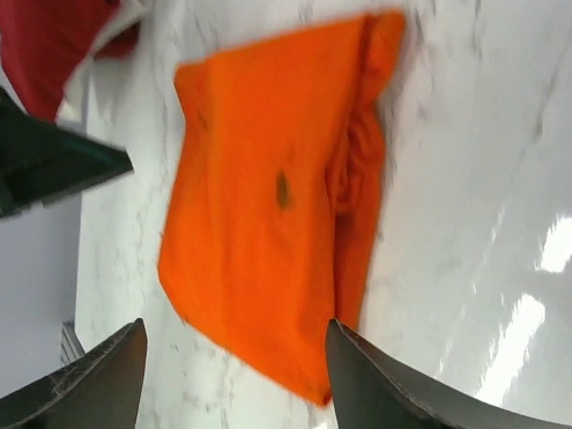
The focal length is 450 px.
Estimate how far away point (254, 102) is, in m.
0.266
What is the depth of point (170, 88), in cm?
42.2
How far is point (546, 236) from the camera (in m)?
0.172
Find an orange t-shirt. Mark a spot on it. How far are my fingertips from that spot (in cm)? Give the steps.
Where the fingertips would meet: pixel (234, 333), depth ~ 14.9 cm
Orange t-shirt: pixel (266, 200), depth ~ 25.9 cm
Forward = object depth - fingertip depth = 25.9 - 14.9 = 11.0 cm
Right of the fingertips ~ 1.7 cm
Down from the fingertips ~ -6.1 cm
Distance = sqrt(forward**2 + right**2 + down**2) = sqrt(11.0**2 + 1.7**2 + (-6.1)**2) = 12.7 cm
